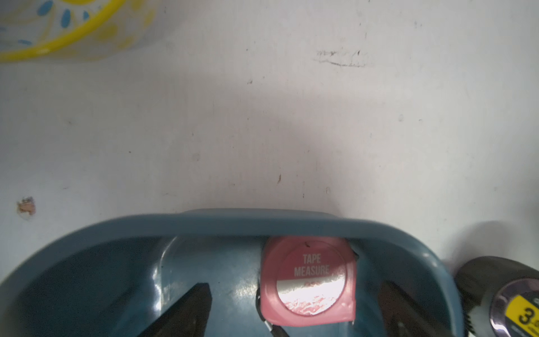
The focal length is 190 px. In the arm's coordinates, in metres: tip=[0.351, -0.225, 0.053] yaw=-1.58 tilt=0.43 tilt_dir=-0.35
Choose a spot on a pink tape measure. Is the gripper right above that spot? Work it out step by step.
Pink tape measure: at (309, 277)
Where the gripper would land: (281, 281)
Error right in the picture ≈ 0.015 m
Error up in the picture ≈ 0.001 m
Picture right, in the arm's axes = (cos(yaw), sin(yaw)) = (cos(-1.58), sin(-1.58)) = (-0.009, -1.000)
Picture up, in the arm's axes = (-sin(yaw), cos(yaw)) = (1.000, -0.009)
Move = error right × picture right + error up × picture up = 0.015 × (-0.009, -1.000) + 0.001 × (1.000, -0.009) = (0.001, -0.015) m
Target = tip + move = (0.351, -0.225) + (0.001, -0.015) = (0.352, -0.240) m
Length of the move = √(0.001² + (-0.015)²) = 0.015 m
Lined up (within 0.02 m)? 0.015 < 0.02, so yes
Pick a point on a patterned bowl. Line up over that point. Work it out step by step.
Patterned bowl: at (58, 25)
Where the gripper would land: (281, 281)
Error right in the picture ≈ -0.104 m
Error up in the picture ≈ 0.119 m
Picture right, in the arm's axes = (cos(yaw), sin(yaw)) = (cos(-1.58), sin(-1.58)) = (-0.009, -1.000)
Picture up, in the arm's axes = (-sin(yaw), cos(yaw)) = (1.000, -0.009)
Move = error right × picture right + error up × picture up = -0.104 × (-0.009, -1.000) + 0.119 × (1.000, -0.009) = (0.120, 0.103) m
Target = tip + move = (0.351, -0.225) + (0.120, 0.103) = (0.471, -0.122) m
Length of the move = √(0.120² + 0.103²) = 0.158 m
Lined up to begin with (within 0.02 m)? 0.158 ≥ 0.02, so no
